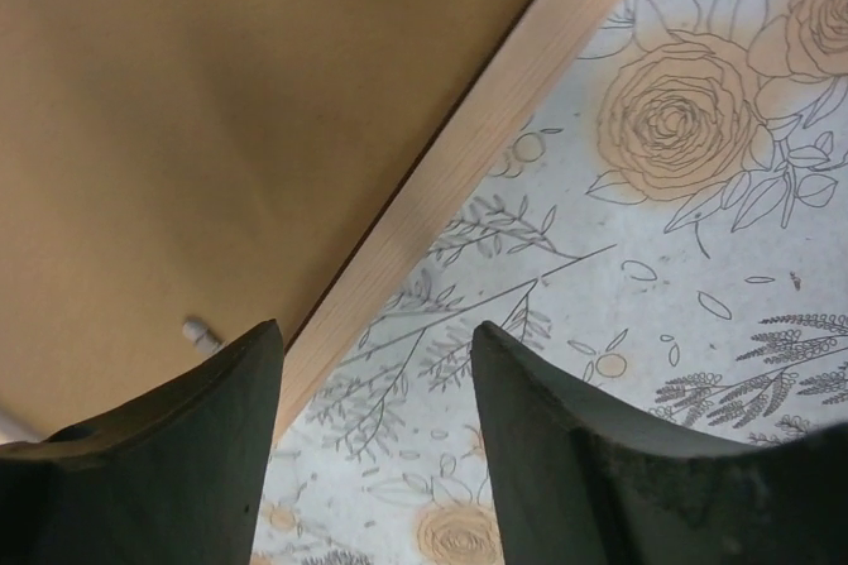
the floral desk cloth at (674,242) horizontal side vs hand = Right.
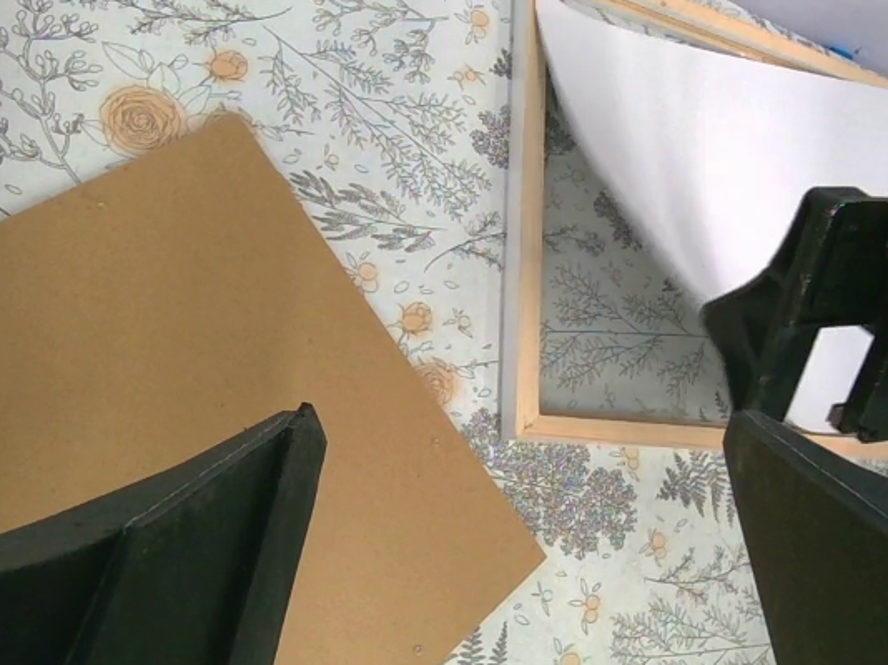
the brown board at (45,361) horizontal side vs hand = Left.
